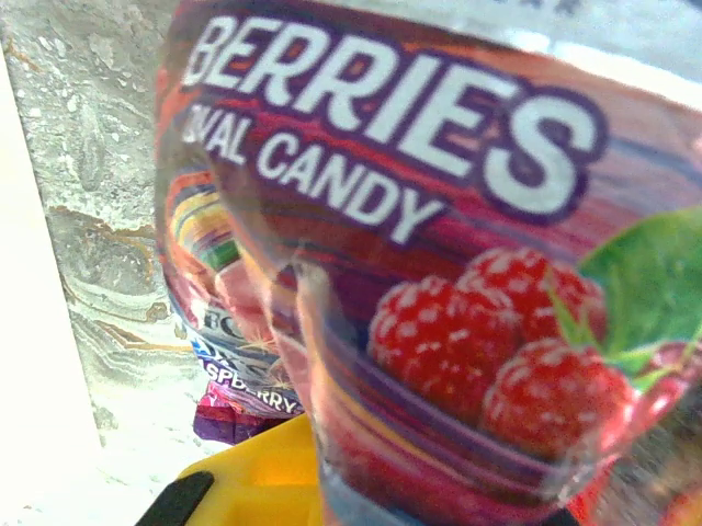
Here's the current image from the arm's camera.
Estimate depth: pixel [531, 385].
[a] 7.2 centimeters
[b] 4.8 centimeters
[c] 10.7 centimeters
b
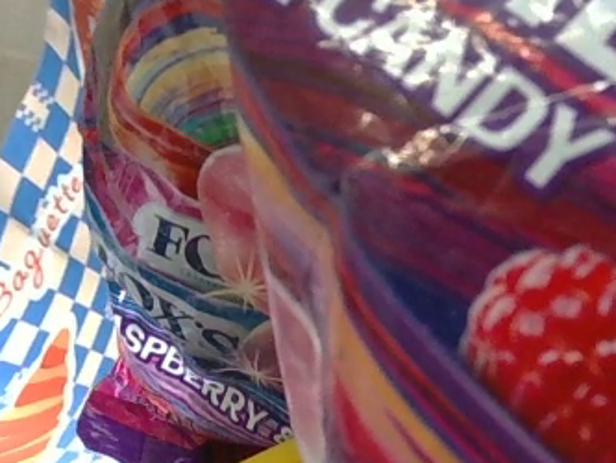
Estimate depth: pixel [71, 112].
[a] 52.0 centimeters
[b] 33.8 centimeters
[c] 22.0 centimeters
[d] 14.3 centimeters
c
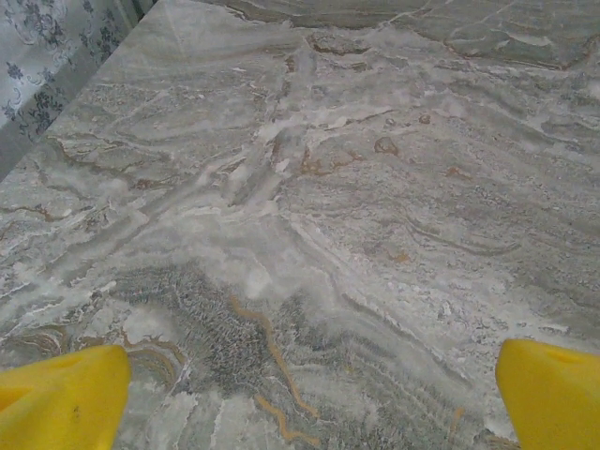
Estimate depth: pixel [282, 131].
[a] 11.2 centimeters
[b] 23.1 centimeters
b
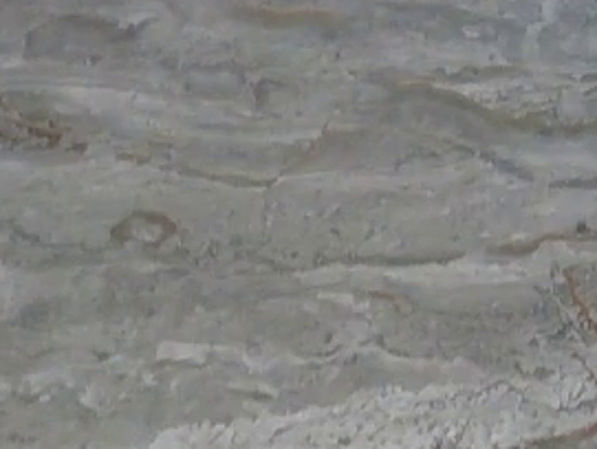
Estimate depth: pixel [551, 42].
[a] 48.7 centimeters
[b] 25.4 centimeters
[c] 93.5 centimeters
b
